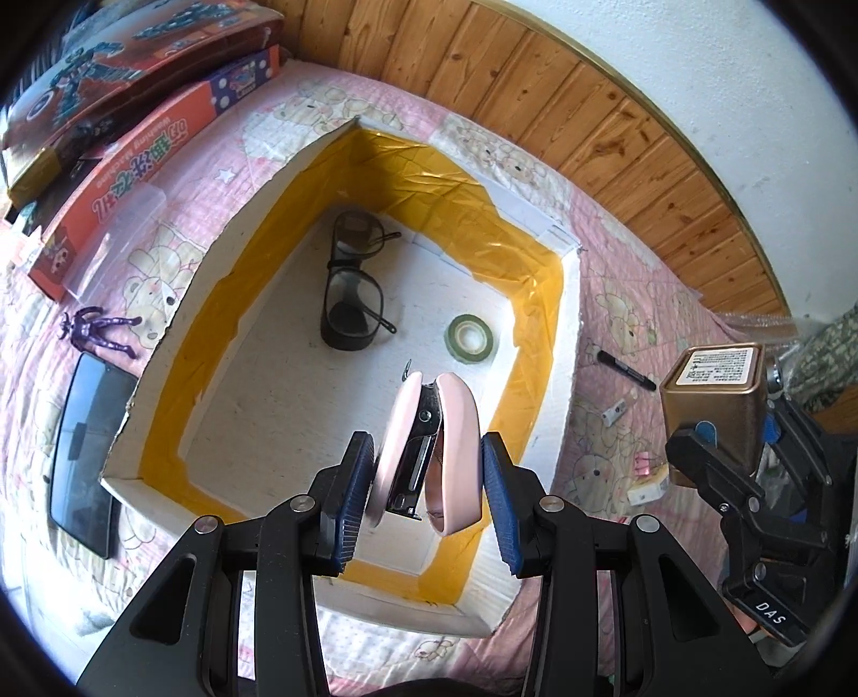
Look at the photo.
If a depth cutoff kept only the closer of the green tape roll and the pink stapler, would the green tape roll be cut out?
yes
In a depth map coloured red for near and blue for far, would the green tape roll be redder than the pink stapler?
no
